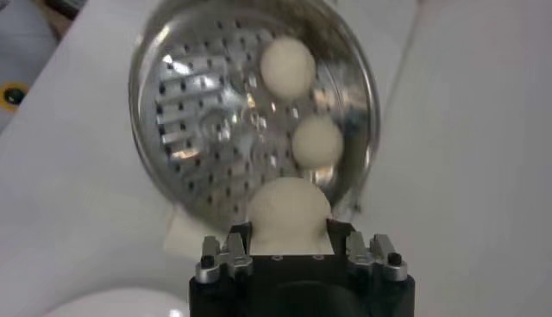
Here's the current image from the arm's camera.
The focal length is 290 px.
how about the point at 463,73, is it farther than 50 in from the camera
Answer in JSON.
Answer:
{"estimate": false}
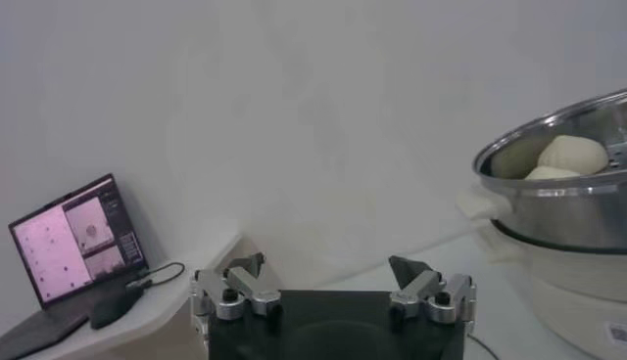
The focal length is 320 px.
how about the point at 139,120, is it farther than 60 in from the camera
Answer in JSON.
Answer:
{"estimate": false}
